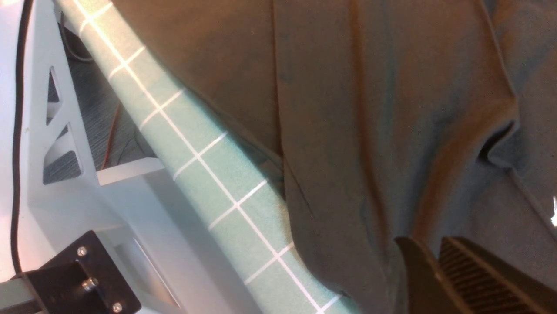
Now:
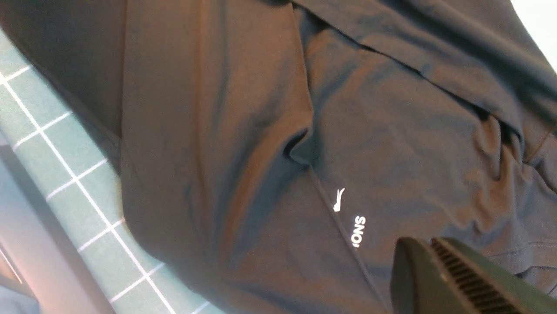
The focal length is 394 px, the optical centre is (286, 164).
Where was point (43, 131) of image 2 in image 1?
[201, 156]
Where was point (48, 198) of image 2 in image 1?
[211, 227]
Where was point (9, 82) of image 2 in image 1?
[164, 109]
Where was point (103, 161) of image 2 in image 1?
[263, 183]
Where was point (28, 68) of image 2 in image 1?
[180, 92]
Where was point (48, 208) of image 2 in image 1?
[211, 237]
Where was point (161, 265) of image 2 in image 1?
[336, 298]
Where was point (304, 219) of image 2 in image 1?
[512, 239]
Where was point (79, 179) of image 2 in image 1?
[240, 205]
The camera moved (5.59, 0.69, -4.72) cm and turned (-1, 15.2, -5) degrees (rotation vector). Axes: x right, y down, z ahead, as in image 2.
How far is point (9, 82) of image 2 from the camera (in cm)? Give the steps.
Same point in image 1: (164, 109)
Lens distortion: small
Corrected for the turn = (164, 109) rotated by (1, -15.2, 5) degrees = (42, 78)
Disparity in x = 42 − 9 = 33 px
Pixels from centre = 42 − 286 = -244 px
Depth = (focal length × move right − pixels from centre × move ahead) ÷ disparity = (394 × 5.59 − (-244) × (-4.72)) ÷ 33 = (2202.46 − 1151.68) ÷ 33 = 1050.78 ÷ 33 = 31.8 cm
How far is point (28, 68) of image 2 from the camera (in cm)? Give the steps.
Same point in image 1: (180, 92)
Lens distortion: small
Corrected for the turn = (180, 92) rotated by (1, -15.2, 5) degrees = (64, 61)
Disparity in x = 64 − 28 = 36 px
Pixels from centre = 64 − 286 = -222 px
Depth = (focal length × move right − pixels from centre × move ahead) ÷ disparity = (394 × 5.59 − (-222) × (-4.72)) ÷ 36 = (2202.46 − 1047.84) ÷ 36 = 1154.62 ÷ 36 = 32.1 cm
